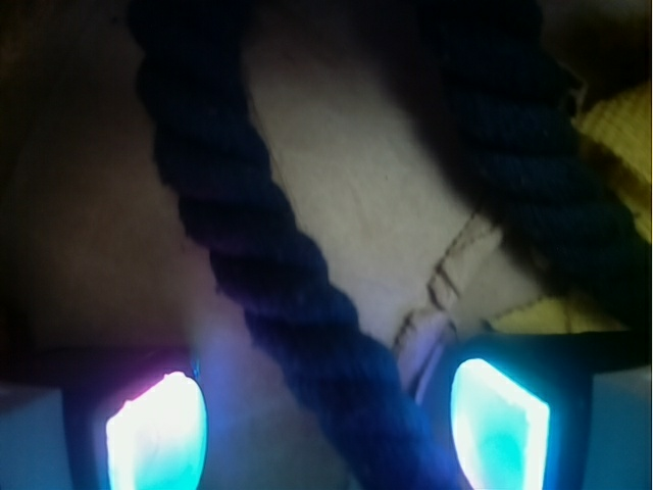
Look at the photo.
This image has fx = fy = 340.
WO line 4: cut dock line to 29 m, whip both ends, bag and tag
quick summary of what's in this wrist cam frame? A dim close-up of dark, thick twisted rope over a pale, torn papery surface, with two brightly lit gripper fingertips at the bottom and some yellow material at the right.
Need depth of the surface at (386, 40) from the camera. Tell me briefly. I'd estimate 6.7 cm.
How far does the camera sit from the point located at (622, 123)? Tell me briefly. The depth is 5.6 cm.
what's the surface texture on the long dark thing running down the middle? Twisted, spiral ridges
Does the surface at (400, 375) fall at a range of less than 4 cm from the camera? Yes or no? no
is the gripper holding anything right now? No, nothing gripped between the fingers
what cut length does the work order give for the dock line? 29 m
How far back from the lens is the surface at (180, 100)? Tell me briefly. I'd say 5.9 cm.
